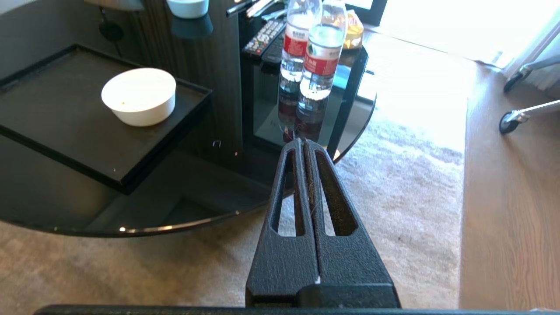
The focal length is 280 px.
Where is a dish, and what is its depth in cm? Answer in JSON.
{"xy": [139, 95], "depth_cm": 50.1}
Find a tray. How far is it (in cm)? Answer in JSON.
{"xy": [53, 109], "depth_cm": 49.5}
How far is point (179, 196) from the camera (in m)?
0.400
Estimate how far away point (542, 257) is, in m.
0.889
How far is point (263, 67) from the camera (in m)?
0.642
